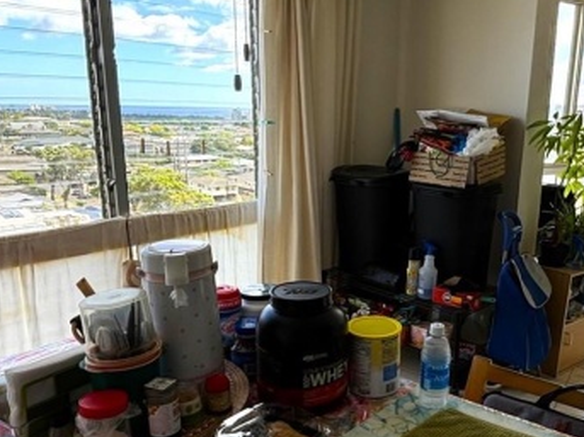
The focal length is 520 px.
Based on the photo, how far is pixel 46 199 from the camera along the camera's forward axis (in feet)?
7.39

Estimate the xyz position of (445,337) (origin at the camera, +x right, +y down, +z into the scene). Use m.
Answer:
(0.35, 0.27, 1.13)

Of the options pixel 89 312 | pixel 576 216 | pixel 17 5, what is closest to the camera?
pixel 89 312

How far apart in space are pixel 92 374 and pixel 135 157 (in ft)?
5.10

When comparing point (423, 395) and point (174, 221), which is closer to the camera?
point (423, 395)

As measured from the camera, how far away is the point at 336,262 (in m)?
2.97

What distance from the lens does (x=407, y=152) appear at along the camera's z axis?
2.68m

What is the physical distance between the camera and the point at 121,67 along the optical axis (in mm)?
2331

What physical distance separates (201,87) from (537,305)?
1.87 metres

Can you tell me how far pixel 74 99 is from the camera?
227 centimetres

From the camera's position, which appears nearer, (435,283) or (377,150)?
(435,283)

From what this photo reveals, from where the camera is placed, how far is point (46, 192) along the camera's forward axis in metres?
2.25

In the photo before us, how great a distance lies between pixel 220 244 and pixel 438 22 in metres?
1.70

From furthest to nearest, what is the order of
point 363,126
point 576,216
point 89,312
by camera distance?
point 363,126 → point 576,216 → point 89,312

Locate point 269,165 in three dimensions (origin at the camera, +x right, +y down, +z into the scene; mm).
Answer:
(-74, -250, 2571)

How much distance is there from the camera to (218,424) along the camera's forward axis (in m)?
1.03

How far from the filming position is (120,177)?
2385 mm

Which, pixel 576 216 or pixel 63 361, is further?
pixel 576 216

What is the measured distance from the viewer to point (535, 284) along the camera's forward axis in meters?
2.27

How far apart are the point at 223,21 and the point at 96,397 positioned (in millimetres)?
2056

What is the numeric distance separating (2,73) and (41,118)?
7.5 inches

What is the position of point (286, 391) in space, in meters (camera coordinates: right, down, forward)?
(0.00, 0.35, 1.07)

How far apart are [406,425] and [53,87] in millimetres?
1890
